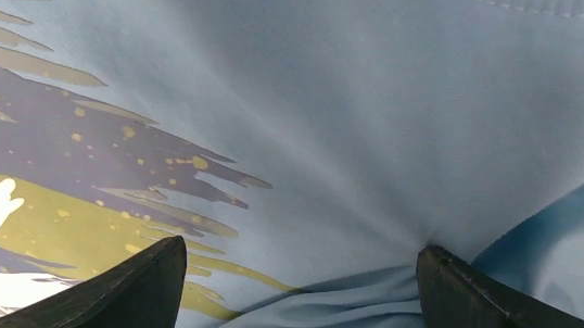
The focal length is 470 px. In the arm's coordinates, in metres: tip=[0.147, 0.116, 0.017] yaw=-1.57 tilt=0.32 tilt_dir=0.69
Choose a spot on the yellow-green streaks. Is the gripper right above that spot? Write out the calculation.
Yellow-green streaks: pixel (130, 228)
Spot straight below the gripper: (304, 236)
Offset right in the image: about -0.062 m
Offset up in the image: about -0.006 m
Image right, in the arm's axes = (cos(yaw), sin(yaw)) = (cos(-1.57), sin(-1.57)) = (0.001, -1.000)
Image up, in the arm's axes = (-sin(yaw), cos(yaw)) = (1.000, 0.001)
Move = offset right * image right + offset up * image up = -0.062 * (0.001, -1.000) + (-0.006) * (1.000, 0.001) = (-0.006, 0.062) m
New position = tip + move = (0.147, 0.116) + (-0.006, 0.062) = (0.141, 0.178) m
Length of the move = sqrt((-0.006)^2 + 0.062^2) = 0.062 m
Lined up (within 0.02 m)? 0.062 >= 0.02, so no
